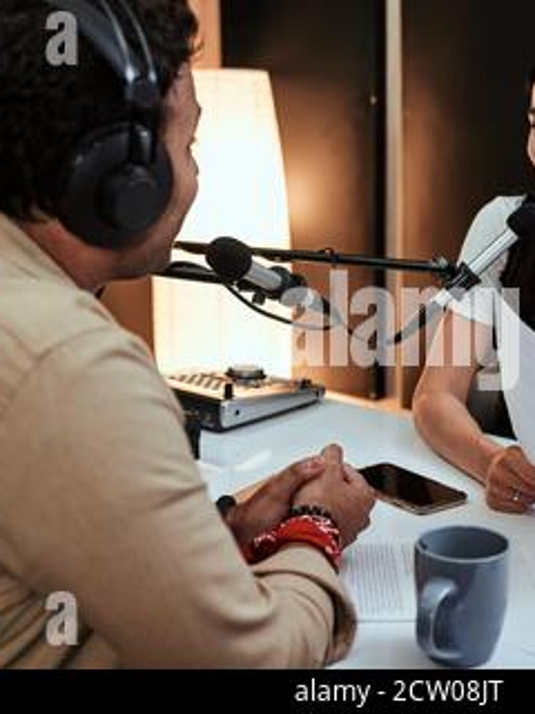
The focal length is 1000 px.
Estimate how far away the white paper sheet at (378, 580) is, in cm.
104.5
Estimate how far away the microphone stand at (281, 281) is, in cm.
118.8
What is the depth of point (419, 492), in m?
1.303
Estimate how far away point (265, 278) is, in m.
1.116
